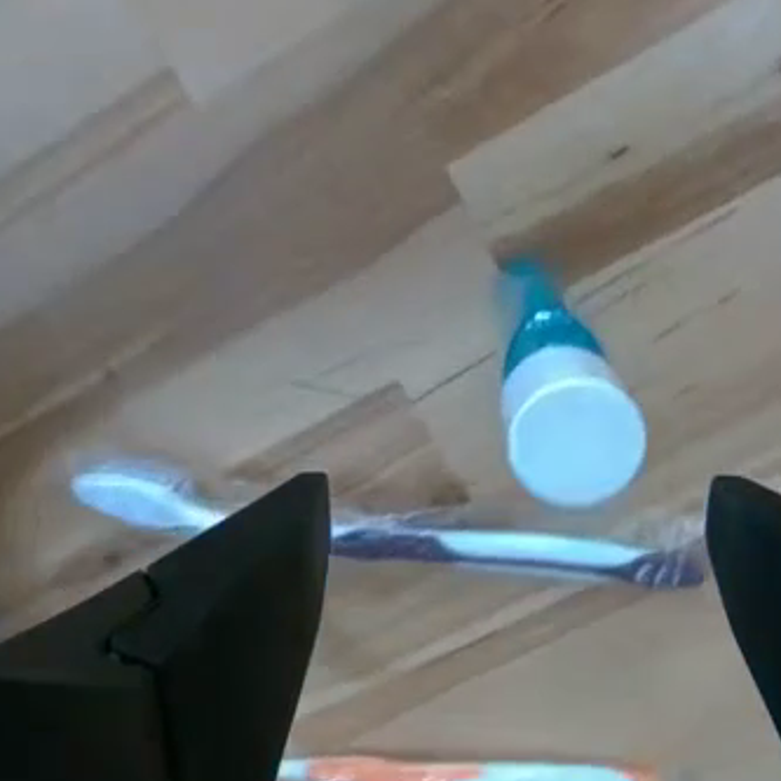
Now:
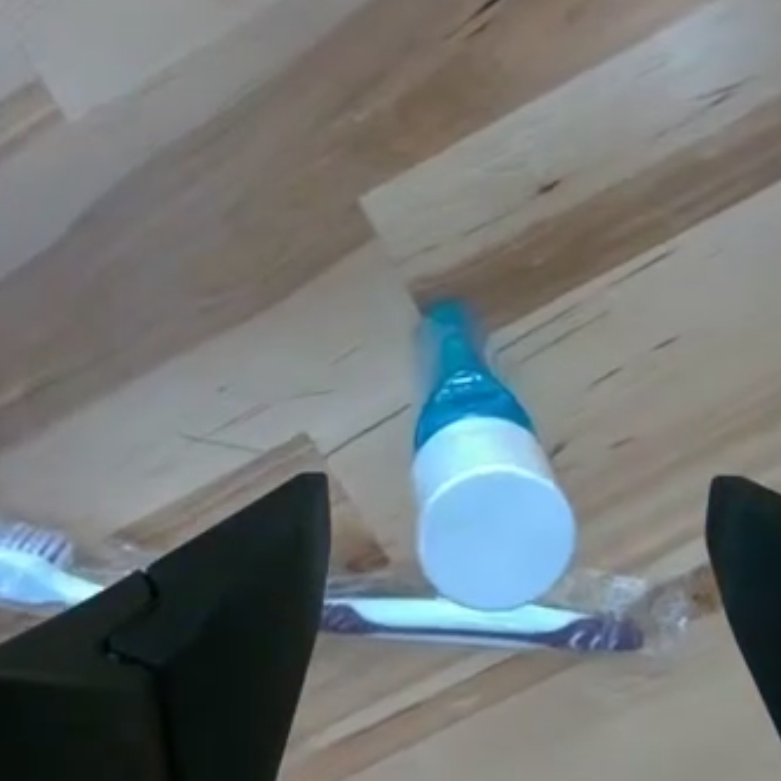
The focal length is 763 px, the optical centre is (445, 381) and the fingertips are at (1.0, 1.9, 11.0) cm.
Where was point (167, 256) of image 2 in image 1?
[276, 222]
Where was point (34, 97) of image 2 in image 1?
[164, 83]
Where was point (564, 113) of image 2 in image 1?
[634, 84]
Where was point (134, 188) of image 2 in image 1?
[248, 162]
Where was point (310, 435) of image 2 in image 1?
[401, 382]
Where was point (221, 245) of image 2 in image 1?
[323, 211]
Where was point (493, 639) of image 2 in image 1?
[567, 571]
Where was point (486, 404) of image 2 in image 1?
[568, 338]
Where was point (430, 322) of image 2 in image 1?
[509, 278]
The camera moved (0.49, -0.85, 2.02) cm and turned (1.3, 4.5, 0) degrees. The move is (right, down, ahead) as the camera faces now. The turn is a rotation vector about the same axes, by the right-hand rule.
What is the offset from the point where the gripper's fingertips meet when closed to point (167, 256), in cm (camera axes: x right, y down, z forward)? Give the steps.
Match in image 1: (276, 222)
Lens distortion: small
Without the rotation = (276, 222) rotated by (-1.3, -4.5, 0) degrees = (213, 237)
Parallax in x = 213 − 167 = 46 px
Pixels from centre = 213 − 445 = -232 px
Depth = (focal length × move right − pixels from centre × move ahead) / parallax = (763 × 0.49 − (-232) × 2.02) / 46 = (373.87 − (-468.64)) / 46 = 842.51 / 46 = 18.3 cm
Right of the camera = (x − centre x) × depth / focal length = (167 − 445) × 18.3 / 763 = -6.7 cm
Down from the camera = (y − centre y) × depth / focal length = (256 − 381) × 18.3 / 763 = -3.0 cm
From the fingertips = (right, down, depth) − fingertips = (-6.7, -3.0, 18.3) − (1.0, 1.9, 11.0) = (-7.7, -4.9, 7.3) cm
Between the fingers? no
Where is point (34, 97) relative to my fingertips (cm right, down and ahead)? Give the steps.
Match in image 1: (164, 83)
Lens distortion: small
Without the rotation = (164, 83) rotated by (-1.3, -4.5, 0) degrees = (97, 93)
Parallax in x = 97 − 34 = 63 px
Pixels from centre = 97 − 445 = -348 px
Depth = (focal length × move right − pixels from centre × move ahead) / parallax = (763 × 0.49 − (-348) × 2.02) / 63 = (373.87 − (-702.96)) / 63 = 1076.83 / 63 = 17.1 cm
Right of the camera ≈ -9.3 cm
Down from the camera ≈ -6.5 cm
From the fingertips = (right, down, depth) − fingertips = (-9.3, -6.5, 17.1) − (1.0, 1.9, 11.0) = (-10.3, -8.4, 6.1) cm
Between the fingers? no
